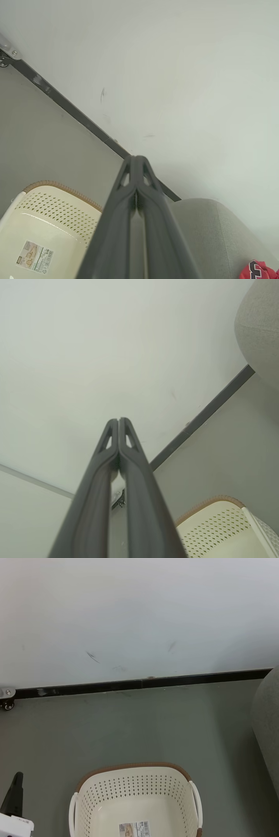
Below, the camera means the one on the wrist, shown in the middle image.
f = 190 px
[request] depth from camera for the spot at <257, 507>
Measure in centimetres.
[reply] 55.1 centimetres.
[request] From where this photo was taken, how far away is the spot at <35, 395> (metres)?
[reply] 0.735 metres.
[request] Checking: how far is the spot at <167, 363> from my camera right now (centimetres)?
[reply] 74.2 centimetres.
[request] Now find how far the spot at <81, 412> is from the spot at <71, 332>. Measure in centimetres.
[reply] 30.5 centimetres.
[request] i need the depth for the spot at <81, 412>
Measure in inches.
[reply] 31.4 inches.
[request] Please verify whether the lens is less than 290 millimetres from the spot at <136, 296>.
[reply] Nope.
